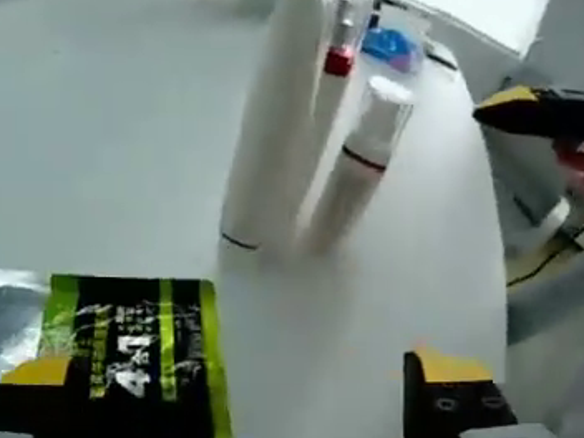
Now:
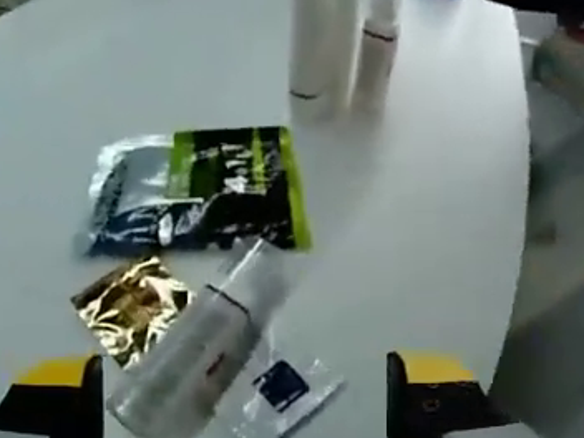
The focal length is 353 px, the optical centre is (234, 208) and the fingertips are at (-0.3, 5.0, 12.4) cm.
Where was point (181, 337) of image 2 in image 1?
out of view
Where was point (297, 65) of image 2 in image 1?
[242, 195]
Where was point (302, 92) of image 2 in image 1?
[240, 238]
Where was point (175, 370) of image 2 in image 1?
out of view
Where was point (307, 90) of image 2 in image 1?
[248, 237]
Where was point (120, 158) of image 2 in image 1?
out of view
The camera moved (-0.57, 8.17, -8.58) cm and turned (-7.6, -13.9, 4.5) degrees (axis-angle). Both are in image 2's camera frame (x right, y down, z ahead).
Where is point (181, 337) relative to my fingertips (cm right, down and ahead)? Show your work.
In image 1: out of view, so can't triangulate
Estimated depth ≈ 15.7 cm
Right of the camera ≈ -2.5 cm
Down from the camera ≈ 6.1 cm
Offset = (right, down, depth) - fingertips = (-2.5, 6.1, 15.7) - (-0.3, 5.0, 12.4) = (-2.2, 1.1, 3.3) cm
Between the fingers? no
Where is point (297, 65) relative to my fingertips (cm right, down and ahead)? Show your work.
In image 1: (242, 195)
Lens distortion: too large to triangulate
Estimated depth ≈ 24.8 cm
Right of the camera ≈ 4.8 cm
Down from the camera ≈ -10.8 cm
Offset = (right, down, depth) - fingertips = (4.8, -10.8, 24.8) - (-0.3, 5.0, 12.4) = (5.1, -15.8, 12.4) cm
Between the fingers? no
